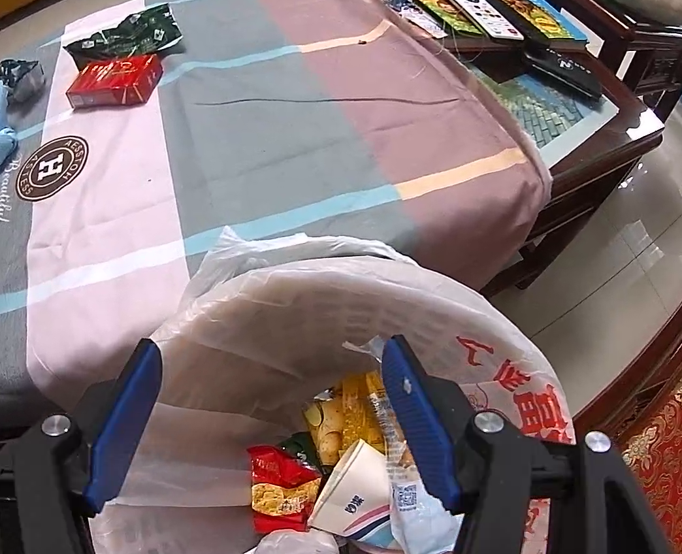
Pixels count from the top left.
Q1. What's the distance from my viewpoint to the paper cup in centimeters? Reply in plain English.
A1. From where the picture was taken, the paper cup is about 25.7 centimetres away.

Q2. Point to a green wrapper, then give the depth in centimeters.
A2. (128, 36), 33.9 centimetres

Q3. Where in the image can you see a red box?
A3. (115, 80)

